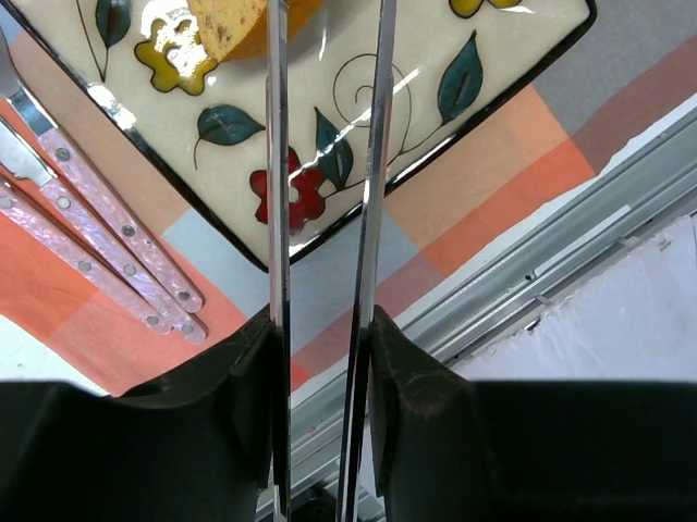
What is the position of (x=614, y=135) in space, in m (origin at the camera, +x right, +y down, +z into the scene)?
(0.158, -0.075, 0.243)

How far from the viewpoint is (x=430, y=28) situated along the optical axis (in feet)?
0.665

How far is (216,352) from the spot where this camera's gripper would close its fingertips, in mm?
57

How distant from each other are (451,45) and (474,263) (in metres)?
0.124

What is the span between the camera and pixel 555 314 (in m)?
0.284

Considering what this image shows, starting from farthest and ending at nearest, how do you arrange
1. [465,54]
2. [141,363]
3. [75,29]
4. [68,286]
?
[141,363], [68,286], [465,54], [75,29]

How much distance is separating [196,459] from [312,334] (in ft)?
0.658

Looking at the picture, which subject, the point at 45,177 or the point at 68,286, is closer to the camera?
the point at 45,177

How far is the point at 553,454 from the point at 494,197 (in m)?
0.235

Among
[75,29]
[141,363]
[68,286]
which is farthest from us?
[141,363]

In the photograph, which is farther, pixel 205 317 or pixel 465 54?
pixel 205 317

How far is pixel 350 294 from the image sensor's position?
25.8 centimetres

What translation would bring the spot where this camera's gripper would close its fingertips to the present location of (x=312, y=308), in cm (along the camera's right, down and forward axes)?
(-1.2, 0.9, 10.8)

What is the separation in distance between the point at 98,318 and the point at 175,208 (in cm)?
7.9

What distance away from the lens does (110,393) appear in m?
0.255

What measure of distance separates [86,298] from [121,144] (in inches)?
3.50

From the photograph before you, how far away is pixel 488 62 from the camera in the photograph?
20.9 cm

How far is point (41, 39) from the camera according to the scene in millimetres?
178

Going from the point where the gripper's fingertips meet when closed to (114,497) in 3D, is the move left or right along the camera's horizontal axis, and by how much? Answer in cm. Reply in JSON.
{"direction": "left", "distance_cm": 2.0}

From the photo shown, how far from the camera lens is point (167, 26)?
19.0 centimetres

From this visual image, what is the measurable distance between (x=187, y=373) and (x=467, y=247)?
206mm

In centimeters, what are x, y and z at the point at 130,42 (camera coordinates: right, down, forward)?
(-9.3, -9.9, 18.8)

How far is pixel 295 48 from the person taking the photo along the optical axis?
0.201 meters

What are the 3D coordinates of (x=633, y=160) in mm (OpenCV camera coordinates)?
(174, -62, 252)

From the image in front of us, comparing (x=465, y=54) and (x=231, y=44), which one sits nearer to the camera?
(x=231, y=44)

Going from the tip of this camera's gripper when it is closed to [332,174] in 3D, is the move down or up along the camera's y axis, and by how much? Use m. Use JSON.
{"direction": "up", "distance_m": 0.064}

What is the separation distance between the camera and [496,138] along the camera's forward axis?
0.233 m
